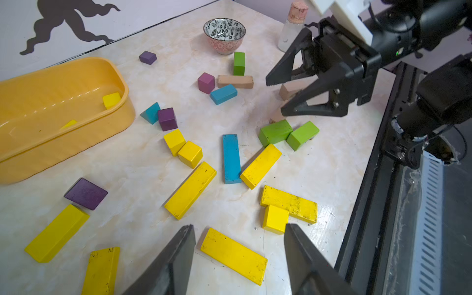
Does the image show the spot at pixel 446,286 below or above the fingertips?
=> Below.
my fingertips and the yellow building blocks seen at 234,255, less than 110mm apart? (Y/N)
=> N.
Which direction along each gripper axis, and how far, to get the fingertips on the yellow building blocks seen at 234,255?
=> Left 5mm / down 144mm / forward 73mm.
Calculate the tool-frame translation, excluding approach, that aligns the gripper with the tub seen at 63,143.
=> Left 272mm / down 30mm.
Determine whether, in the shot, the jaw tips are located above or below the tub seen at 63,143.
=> Below.
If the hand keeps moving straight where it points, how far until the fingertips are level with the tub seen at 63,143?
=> 165mm.
